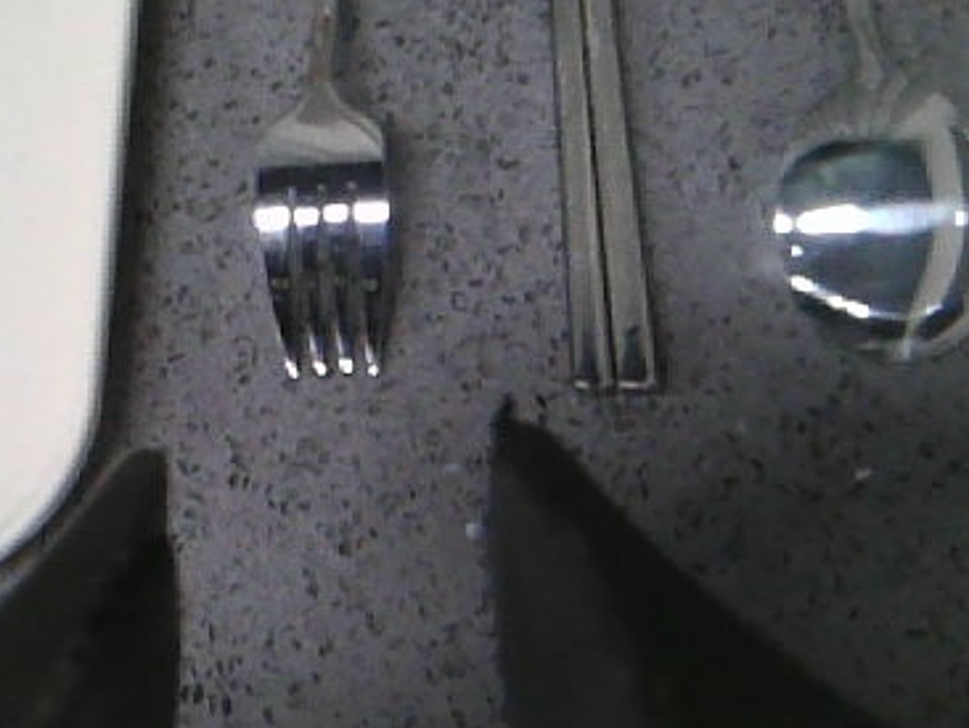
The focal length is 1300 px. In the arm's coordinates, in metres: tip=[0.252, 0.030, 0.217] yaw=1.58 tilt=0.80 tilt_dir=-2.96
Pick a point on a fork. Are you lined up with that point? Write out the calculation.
Fork: at (321, 183)
Spot straight below the gripper: (458, 641)
Offset right in the picture ≈ -0.018 m
Offset up in the picture ≈ 0.078 m
Picture right, in the arm's axes = (cos(yaw), sin(yaw)) = (cos(1.58), sin(1.58)) = (-0.009, 1.000)
Picture up, in the arm's axes = (-sin(yaw), cos(yaw)) = (-1.000, -0.009)
Move = offset right · picture right + offset up · picture up = -0.018 · (-0.009, 1.000) + 0.078 · (-1.000, -0.009) = (-0.078, -0.019) m
New position = tip + move = (0.252, 0.030) + (-0.078, -0.019) = (0.174, 0.011) m
Distance to move = √((-0.078)² + (-0.019)²) = 0.080 m
Lined up (within 0.02 m)? 0.080 ≥ 0.02, so no
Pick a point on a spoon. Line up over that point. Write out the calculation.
Spoon: at (885, 215)
Spot straight below the gripper: (458, 641)
Offset right in the picture ≈ 0.078 m
Offset up in the picture ≈ 0.066 m
Picture right, in the arm's axes = (cos(yaw), sin(yaw)) = (cos(1.58), sin(1.58)) = (-0.009, 1.000)
Picture up, in the arm's axes = (-sin(yaw), cos(yaw)) = (-1.000, -0.009)
Move = offset right · picture right + offset up · picture up = 0.078 · (-0.009, 1.000) + 0.066 · (-1.000, -0.009) = (-0.067, 0.077) m
New position = tip + move = (0.252, 0.030) + (-0.067, 0.077) = (0.185, 0.107) m
Distance to move = √((-0.067)² + 0.077²) = 0.102 m
Lined up to begin with (within 0.02 m)? 0.102 ≥ 0.02, so no
